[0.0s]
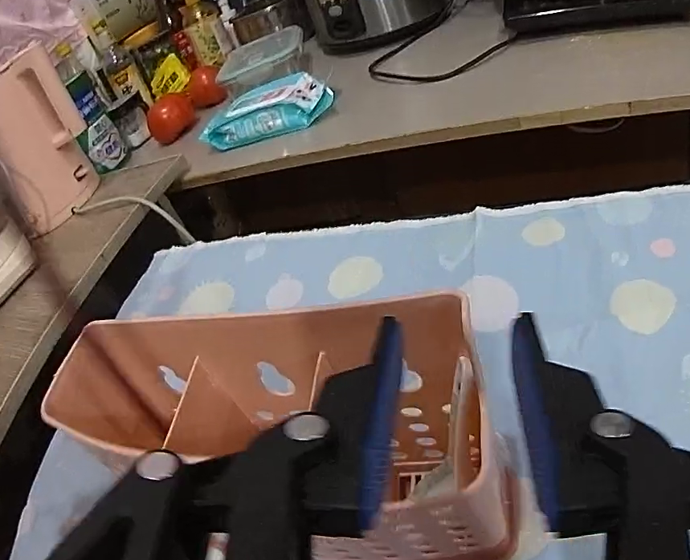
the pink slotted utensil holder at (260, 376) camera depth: 220 mm
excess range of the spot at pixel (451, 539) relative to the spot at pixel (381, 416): 100 mm
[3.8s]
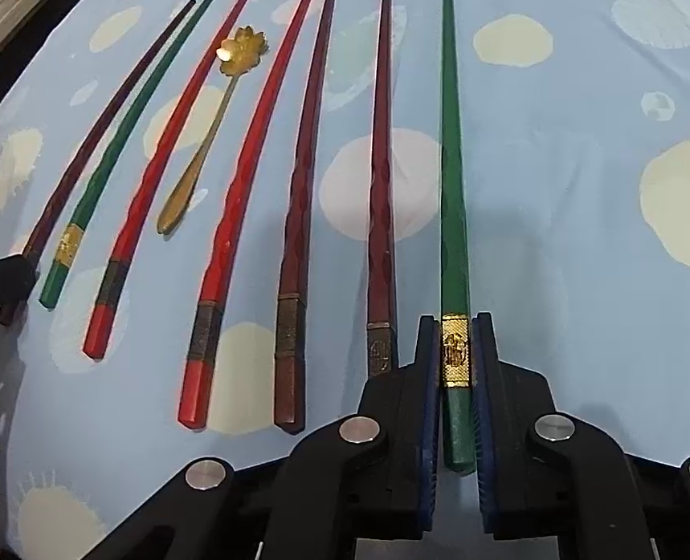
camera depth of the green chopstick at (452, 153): 160 mm
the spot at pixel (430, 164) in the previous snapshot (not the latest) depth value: 638 mm
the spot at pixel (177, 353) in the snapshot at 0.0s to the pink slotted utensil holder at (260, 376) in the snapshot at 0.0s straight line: 41 mm
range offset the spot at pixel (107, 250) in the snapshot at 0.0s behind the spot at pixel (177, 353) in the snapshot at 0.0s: 313 mm
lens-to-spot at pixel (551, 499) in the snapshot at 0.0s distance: 69 mm
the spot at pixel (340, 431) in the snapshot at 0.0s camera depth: 88 mm
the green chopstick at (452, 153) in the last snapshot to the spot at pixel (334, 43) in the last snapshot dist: 97 mm
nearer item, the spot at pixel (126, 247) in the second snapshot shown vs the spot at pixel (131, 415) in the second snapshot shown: the spot at pixel (131, 415) in the second snapshot shown
